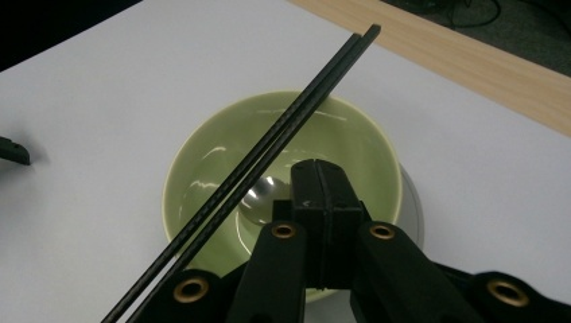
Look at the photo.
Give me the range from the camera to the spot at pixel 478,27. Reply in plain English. From the lens, the spot at pixel 478,27 is about 135 cm away.
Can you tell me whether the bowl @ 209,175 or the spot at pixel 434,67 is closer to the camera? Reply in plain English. Of the bowl @ 209,175 and the spot at pixel 434,67, the shallower in depth is the bowl @ 209,175.
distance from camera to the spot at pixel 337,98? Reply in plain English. Relative to the camera, the spot at pixel 337,98 sits at a depth of 17 cm.
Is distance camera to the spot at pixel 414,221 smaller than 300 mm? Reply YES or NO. YES
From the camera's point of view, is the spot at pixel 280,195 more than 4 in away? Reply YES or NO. YES
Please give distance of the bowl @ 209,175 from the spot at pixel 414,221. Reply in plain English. The vector from the bowl @ 209,175 to the spot at pixel 414,221 has a length of 14 cm.
